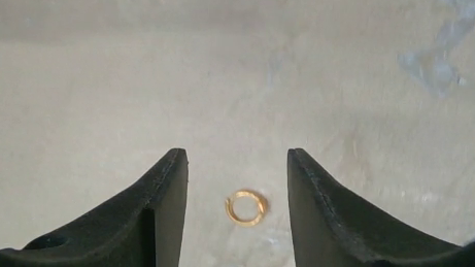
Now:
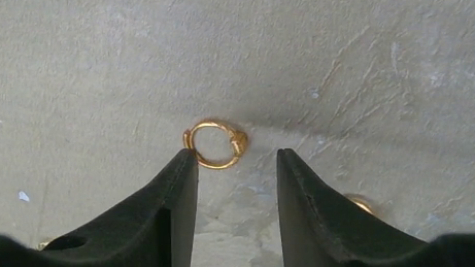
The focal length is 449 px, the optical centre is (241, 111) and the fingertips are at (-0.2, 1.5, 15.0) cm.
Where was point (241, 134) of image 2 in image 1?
[263, 199]
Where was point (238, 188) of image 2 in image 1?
[260, 240]
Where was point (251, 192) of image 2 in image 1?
[270, 243]
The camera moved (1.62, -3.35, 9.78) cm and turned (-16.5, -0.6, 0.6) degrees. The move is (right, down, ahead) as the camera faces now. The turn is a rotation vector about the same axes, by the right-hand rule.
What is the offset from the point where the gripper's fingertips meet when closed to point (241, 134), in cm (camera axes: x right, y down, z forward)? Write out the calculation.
Same point in image 1: (263, 199)
Lens distortion: small
With the camera's turn undone = (263, 199) rotated by (16.5, 0.6, -0.6) degrees = (268, 68)
Shift in y = 68 - 134 = -66 px
Pixels from centre = 68 - 111 = -43 px
Depth = (focal length * move down - pixels from centre * move ahead) / shift = (449 * (-3.35) - (-43) * 9.78) / (-66) = (-1504.15 - (-420.54)) / (-66) = -1083.61 / (-66) = 16.4 cm
Right of the camera = (x - centre x) * depth / focal length = (241 - 241) * 16.4 / 449 = 0.0 cm
Down from the camera = (y - centre y) * depth / focal length = (134 - 111) * 16.4 / 449 = 0.8 cm
From the fingertips = (right, down, depth) - fingertips = (0.0, 0.8, 16.4) - (-0.2, 1.5, 15.0) = (0.2, -0.7, 1.4) cm
Between the fingers? maybe
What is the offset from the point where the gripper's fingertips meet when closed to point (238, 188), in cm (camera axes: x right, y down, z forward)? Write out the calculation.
Same point in image 1: (260, 240)
Lens distortion: small
With the camera's turn undone = (260, 240) rotated by (16.5, 0.6, -0.6) degrees = (265, 107)
Shift in y = 107 - 188 = -81 px
Pixels from centre = 107 - 111 = -4 px
Depth = (focal length * move down - pixels from centre * move ahead) / shift = (449 * (-3.35) - (-4) * 9.78) / (-81) = (-1504.15 - (-39.12)) / (-81) = -1465.03 / (-81) = 18.1 cm
Right of the camera = (x - centre x) * depth / focal length = (238 - 241) * 18.1 / 449 = -0.1 cm
Down from the camera = (y - centre y) * depth / focal length = (188 - 111) * 18.1 / 449 = 3.1 cm
From the fingertips = (right, down, depth) - fingertips = (-0.1, 3.1, 18.1) - (-0.2, 1.5, 15.0) = (0.1, 1.6, 3.1) cm
Between the fingers? no
